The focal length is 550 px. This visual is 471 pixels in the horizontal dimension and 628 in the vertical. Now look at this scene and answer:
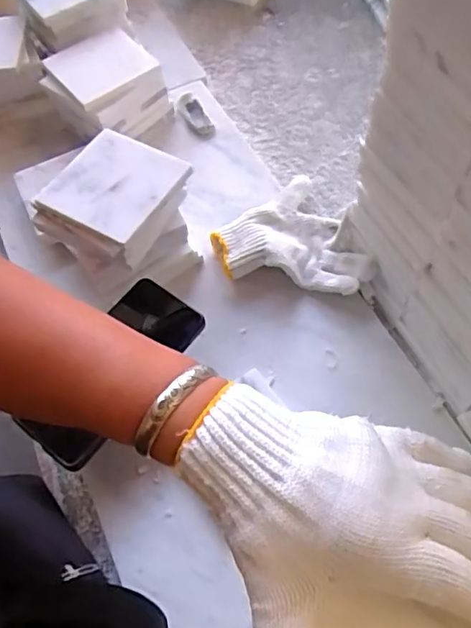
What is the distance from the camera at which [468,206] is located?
13.92 inches

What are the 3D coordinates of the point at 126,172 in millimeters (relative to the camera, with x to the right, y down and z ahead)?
(-98, -127, 488)

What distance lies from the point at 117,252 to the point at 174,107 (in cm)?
29.8

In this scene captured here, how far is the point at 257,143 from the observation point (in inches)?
26.64

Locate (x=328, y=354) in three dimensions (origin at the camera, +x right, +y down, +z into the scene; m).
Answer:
(0.089, 0.037, 0.523)

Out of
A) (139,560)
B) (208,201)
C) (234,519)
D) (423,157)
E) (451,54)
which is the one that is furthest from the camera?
(208,201)

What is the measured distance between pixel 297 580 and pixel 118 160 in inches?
14.86

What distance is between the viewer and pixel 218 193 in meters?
0.61

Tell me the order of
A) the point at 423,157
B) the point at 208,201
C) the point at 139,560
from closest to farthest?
the point at 423,157, the point at 139,560, the point at 208,201

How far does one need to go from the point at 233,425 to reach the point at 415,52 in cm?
25.2

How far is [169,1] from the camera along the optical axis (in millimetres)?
885

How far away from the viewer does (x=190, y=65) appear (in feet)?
2.41

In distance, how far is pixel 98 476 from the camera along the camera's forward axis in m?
0.49

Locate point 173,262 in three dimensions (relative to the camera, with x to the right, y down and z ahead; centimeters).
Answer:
(-6.3, -5.3, 56.4)

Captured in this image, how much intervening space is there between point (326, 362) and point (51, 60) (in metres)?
0.46

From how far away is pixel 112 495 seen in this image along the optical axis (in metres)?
0.48

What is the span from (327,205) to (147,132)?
0.23 meters

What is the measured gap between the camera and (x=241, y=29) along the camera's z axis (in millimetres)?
771

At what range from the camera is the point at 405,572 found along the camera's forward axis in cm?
23.9

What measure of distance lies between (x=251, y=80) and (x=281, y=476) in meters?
0.62

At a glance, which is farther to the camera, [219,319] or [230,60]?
[230,60]

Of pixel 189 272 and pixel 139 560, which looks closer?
pixel 139 560

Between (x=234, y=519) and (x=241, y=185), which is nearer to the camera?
(x=234, y=519)
